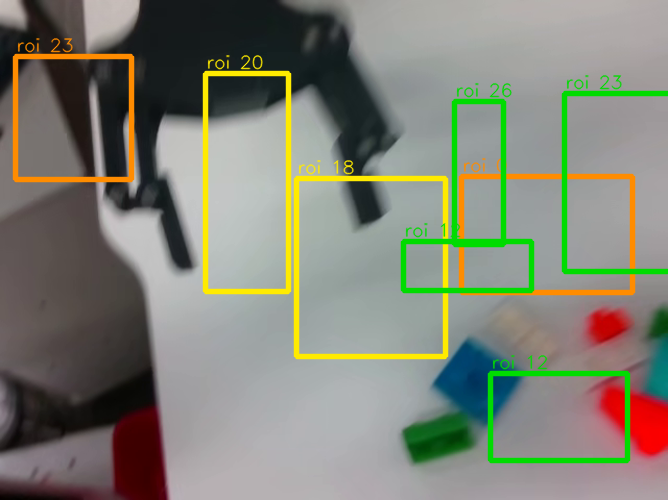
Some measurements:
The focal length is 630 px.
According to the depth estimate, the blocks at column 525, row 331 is 13 in from the camera.
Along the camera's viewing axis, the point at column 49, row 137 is 30 in out.
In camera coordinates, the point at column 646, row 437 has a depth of 11 in.
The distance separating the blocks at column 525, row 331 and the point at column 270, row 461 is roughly 6 in.
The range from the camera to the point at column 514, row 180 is 14 in.
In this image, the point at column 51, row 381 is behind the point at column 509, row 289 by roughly 29 in.
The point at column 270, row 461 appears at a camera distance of 13 in.
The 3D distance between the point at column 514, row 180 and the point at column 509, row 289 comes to 3 in.
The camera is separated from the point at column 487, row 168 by 15 in.
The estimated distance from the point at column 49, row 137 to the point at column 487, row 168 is 23 in.
